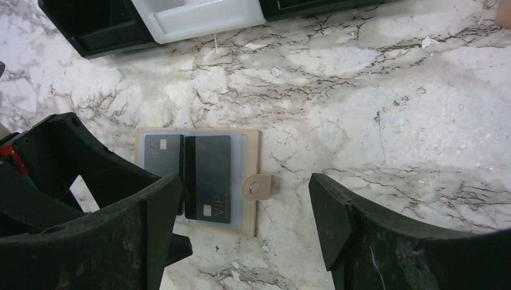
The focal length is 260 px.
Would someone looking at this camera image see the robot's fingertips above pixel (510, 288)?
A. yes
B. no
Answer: A
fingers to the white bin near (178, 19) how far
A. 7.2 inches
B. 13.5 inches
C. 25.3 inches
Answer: A
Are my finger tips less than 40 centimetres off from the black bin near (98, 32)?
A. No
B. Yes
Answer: B
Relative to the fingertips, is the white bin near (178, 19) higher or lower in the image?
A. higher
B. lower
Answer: A
